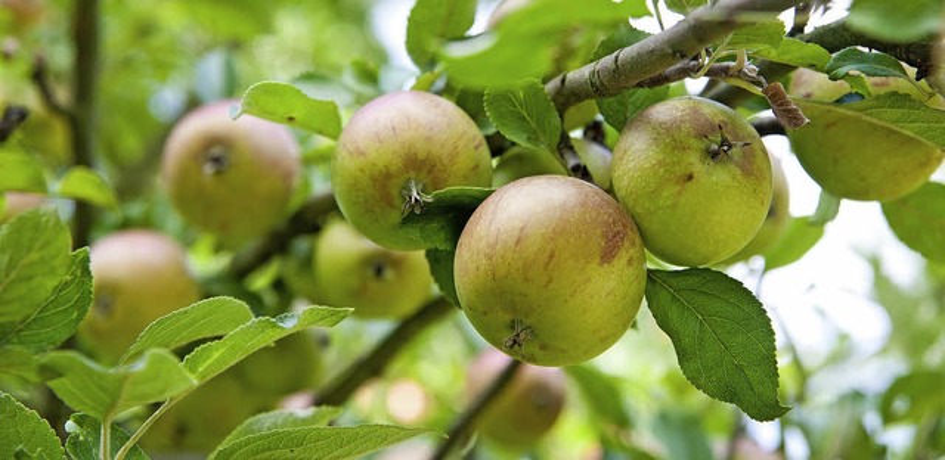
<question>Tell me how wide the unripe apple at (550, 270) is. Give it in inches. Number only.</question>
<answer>2.7</answer>
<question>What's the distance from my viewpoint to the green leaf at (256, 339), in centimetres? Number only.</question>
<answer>58.6</answer>
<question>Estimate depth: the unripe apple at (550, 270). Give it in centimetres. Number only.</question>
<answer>58.4</answer>
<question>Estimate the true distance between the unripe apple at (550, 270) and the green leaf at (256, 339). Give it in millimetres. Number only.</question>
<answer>106</answer>
